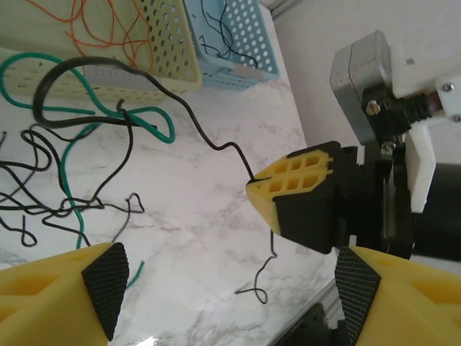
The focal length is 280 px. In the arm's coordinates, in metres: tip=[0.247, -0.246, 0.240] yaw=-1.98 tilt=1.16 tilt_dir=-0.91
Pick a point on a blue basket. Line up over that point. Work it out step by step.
Blue basket: pixel (233, 70)
Where the gripper would land: (34, 278)
Error right in the image ~ 0.148 m
Error up in the image ~ 0.281 m
Image right, in the arm's axes = (cos(yaw), sin(yaw)) = (cos(-1.98), sin(-1.98)) = (-0.398, -0.917)
Image up, in the arm's axes = (-sin(yaw), cos(yaw)) = (0.917, -0.398)
Move = error right * image right + error up * image up = 0.148 * (-0.398, -0.917) + 0.281 * (0.917, -0.398) = (0.199, -0.248) m
Goal = tip + move = (0.247, -0.246) + (0.199, -0.248) = (0.446, -0.494) m
Distance to move = sqrt(0.199**2 + (-0.248)**2) = 0.318 m
Lined up already (within 0.02 m)? 0.318 >= 0.02, so no
